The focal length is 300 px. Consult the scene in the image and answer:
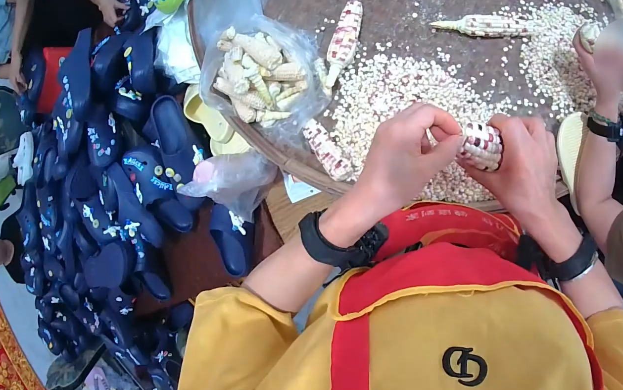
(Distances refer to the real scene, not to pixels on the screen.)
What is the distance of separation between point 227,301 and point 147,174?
557 mm

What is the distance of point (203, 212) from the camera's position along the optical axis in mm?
806

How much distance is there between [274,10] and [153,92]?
0.347 m

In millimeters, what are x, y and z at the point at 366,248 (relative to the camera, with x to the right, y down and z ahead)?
(56, 55, 307)

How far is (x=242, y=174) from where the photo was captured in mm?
503

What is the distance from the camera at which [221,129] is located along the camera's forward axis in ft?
2.221

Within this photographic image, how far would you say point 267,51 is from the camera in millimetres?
537

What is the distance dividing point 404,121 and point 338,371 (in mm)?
191

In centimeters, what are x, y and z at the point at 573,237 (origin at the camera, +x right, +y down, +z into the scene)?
(26.2, 3.9, 22.0)

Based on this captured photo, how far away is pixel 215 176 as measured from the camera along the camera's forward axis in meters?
0.471

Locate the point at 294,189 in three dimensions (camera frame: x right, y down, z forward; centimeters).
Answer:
(-3.9, -1.2, 71.1)

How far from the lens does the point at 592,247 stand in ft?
0.693

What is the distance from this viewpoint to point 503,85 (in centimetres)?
48.4

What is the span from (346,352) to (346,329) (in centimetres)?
1.6

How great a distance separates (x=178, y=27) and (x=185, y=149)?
0.325m

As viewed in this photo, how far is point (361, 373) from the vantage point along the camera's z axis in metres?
0.149

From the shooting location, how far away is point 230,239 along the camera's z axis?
733 millimetres

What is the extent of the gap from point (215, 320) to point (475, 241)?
0.972 ft
